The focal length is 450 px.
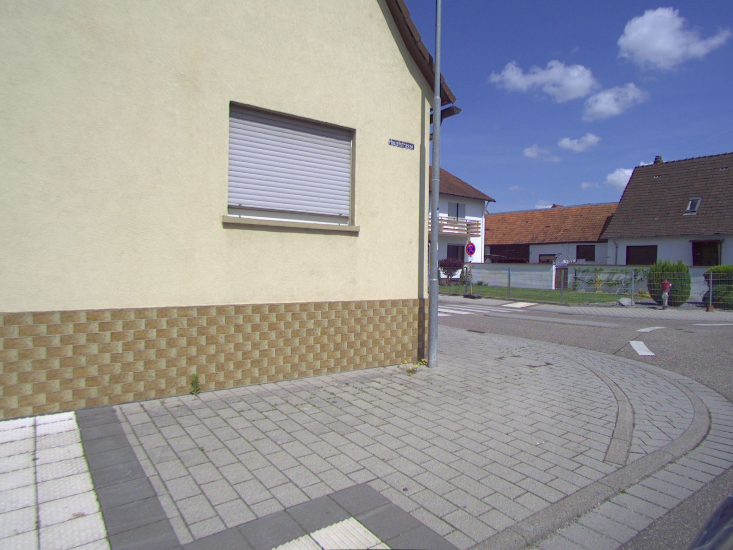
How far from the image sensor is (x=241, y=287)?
17.5 ft

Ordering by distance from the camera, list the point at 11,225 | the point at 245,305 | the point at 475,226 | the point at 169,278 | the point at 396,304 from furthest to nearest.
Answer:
the point at 475,226, the point at 396,304, the point at 245,305, the point at 169,278, the point at 11,225

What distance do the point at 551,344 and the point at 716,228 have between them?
2102 cm

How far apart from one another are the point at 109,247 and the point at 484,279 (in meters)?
26.9

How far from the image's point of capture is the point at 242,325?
528cm

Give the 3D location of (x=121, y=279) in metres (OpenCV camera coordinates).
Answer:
(-2.47, 0.05, 4.65)

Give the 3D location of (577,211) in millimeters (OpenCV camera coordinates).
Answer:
(16381, -4755, 34852)

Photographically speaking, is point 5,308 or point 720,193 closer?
point 5,308

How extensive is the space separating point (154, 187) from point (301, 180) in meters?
1.74

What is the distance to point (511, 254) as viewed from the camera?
38167 mm

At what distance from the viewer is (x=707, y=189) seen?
25.5 meters

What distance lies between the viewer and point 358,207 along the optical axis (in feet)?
20.3

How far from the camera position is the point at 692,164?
27272 millimetres

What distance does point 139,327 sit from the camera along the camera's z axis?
4.68 metres

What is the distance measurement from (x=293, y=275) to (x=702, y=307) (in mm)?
16472

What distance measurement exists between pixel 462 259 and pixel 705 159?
15616 millimetres

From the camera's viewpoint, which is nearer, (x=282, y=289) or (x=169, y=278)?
(x=169, y=278)

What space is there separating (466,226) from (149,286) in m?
29.3

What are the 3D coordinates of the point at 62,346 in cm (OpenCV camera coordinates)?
(-283, 64, 432)

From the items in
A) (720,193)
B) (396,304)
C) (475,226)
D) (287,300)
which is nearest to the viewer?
(287,300)

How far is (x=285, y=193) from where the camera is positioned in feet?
18.7

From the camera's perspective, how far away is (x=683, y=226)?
81.4ft

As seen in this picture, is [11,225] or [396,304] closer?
[11,225]
